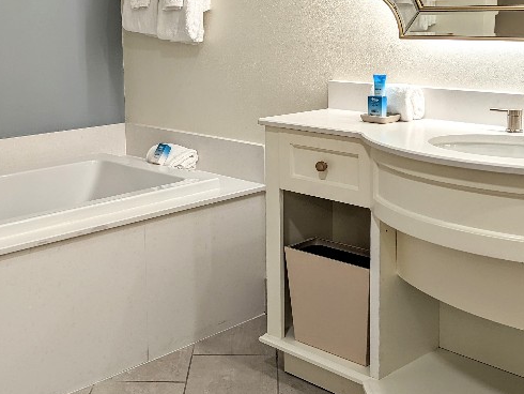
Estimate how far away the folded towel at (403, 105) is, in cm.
239.5
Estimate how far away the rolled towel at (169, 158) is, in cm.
327.1
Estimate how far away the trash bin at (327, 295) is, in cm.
234.8
